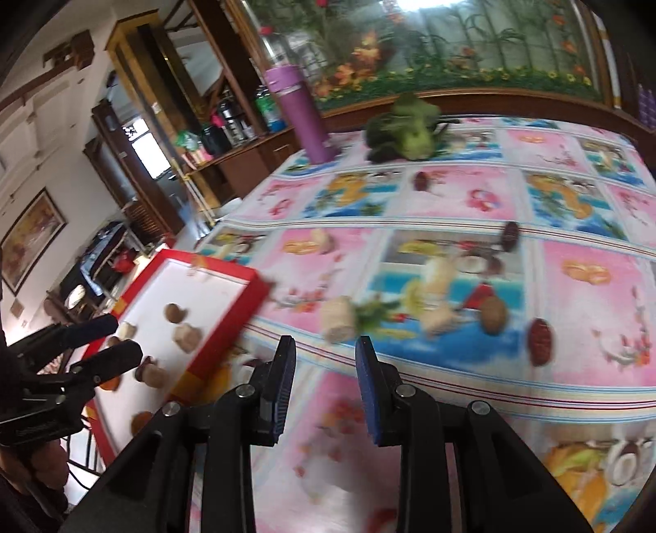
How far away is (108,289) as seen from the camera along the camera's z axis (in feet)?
9.504

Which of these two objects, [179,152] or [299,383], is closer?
[299,383]

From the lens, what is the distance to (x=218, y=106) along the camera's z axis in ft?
4.593

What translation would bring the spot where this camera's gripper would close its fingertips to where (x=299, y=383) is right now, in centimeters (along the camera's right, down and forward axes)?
(-1.8, 3.8, 3.5)

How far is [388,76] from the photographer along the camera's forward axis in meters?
0.922

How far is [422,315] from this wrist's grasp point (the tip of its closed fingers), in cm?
7.7

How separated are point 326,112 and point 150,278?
3.965ft

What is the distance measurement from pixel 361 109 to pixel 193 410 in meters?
1.318

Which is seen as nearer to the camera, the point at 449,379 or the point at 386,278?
the point at 449,379

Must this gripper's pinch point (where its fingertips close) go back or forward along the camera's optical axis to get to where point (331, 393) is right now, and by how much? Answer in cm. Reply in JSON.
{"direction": "forward", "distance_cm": 2.2}

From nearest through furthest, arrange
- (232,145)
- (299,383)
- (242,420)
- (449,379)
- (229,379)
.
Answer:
1. (242,420)
2. (449,379)
3. (299,383)
4. (229,379)
5. (232,145)

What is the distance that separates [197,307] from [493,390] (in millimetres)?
289

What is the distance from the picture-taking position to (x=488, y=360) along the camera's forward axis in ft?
0.405

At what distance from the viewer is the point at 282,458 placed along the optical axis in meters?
0.127

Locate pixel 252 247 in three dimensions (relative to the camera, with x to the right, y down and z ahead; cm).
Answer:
(-9.6, -4.0, 32.7)

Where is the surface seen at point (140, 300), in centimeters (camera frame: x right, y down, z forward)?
(-30.0, 3.7, 33.0)

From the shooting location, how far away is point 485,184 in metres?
0.236

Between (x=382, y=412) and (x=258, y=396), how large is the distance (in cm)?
4.2

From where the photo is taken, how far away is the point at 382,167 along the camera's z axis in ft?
1.160

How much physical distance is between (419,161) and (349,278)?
0.238 m

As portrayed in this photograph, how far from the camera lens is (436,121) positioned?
0.298 metres

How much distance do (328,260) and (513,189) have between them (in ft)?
0.742

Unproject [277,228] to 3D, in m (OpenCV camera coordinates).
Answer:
(-0.065, -0.067, 0.337)

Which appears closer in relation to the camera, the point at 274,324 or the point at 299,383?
the point at 299,383

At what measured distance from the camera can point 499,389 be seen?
0.356 feet

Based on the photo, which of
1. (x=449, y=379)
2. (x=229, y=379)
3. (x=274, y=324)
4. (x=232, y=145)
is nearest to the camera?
(x=449, y=379)

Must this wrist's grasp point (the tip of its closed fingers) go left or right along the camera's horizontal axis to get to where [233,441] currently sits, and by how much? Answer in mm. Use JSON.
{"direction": "left", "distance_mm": 26}
